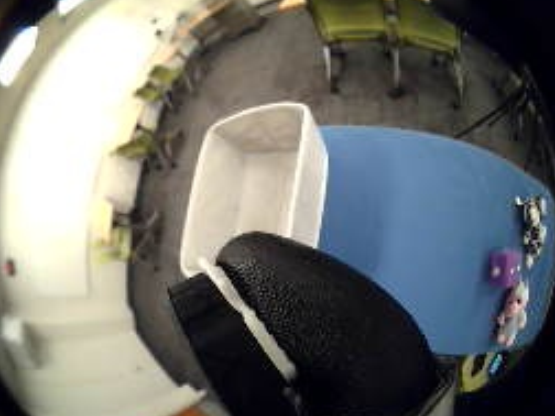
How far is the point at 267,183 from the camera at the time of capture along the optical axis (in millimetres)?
366

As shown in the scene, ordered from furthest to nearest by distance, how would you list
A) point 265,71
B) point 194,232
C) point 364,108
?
point 265,71
point 364,108
point 194,232

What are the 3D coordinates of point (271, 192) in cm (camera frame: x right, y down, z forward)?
(-1.1, -3.2, 35.8)

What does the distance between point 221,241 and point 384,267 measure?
354 millimetres

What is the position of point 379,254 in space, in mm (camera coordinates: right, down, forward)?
(224, 99, 344)

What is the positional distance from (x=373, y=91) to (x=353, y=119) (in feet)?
1.00

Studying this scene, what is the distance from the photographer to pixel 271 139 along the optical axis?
0.33m

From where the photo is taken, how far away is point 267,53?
4.802 ft

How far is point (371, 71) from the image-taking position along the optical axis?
3.371ft

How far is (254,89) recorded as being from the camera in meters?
1.44

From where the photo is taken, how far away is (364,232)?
1.198 feet

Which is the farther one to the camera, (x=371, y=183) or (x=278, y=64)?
(x=278, y=64)

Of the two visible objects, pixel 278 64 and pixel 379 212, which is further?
pixel 278 64

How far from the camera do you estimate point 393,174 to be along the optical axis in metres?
0.36

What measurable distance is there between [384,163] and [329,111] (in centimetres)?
98.7

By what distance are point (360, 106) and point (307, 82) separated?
0.50m

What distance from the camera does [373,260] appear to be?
347 millimetres

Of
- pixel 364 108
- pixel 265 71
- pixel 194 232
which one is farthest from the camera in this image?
pixel 265 71

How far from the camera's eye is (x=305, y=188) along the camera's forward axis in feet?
0.74

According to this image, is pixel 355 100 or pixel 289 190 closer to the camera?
pixel 289 190

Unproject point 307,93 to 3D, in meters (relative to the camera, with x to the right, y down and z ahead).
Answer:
(0.279, -0.912, 1.223)

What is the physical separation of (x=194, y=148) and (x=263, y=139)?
1624 millimetres

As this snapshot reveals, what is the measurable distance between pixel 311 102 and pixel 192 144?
1.30 meters
